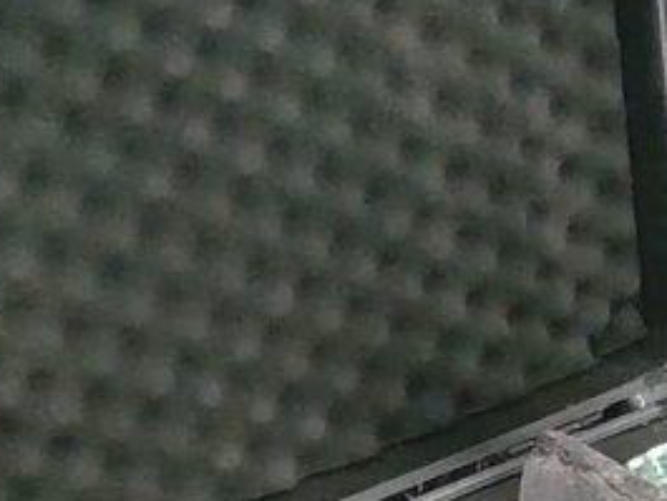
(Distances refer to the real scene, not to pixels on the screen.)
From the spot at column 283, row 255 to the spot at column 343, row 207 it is 2.8 centimetres.
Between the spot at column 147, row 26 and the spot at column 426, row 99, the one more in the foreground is the spot at column 147, row 26.
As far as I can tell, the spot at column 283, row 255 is 37.2 centimetres from the camera.
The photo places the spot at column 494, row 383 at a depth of 41.5 centimetres.
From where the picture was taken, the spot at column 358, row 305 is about 38.7 centimetres away.
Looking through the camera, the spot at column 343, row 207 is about 38.0 centimetres away.
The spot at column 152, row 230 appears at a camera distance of 35.0 centimetres.
